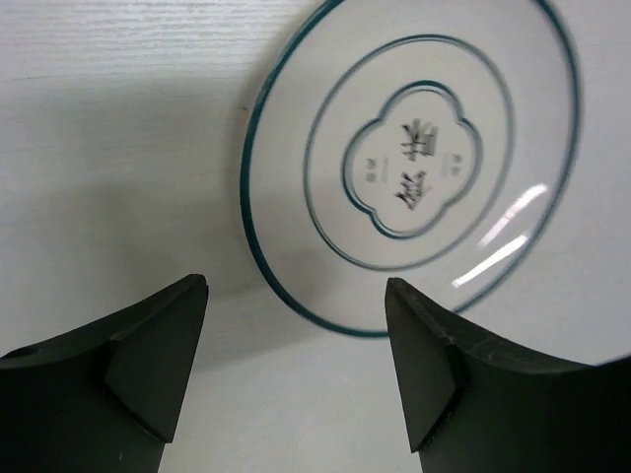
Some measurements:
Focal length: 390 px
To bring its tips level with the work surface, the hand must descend 2.0 inches.
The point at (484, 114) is 0.0 inches above the work surface.
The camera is 6.8 inches above the work surface.
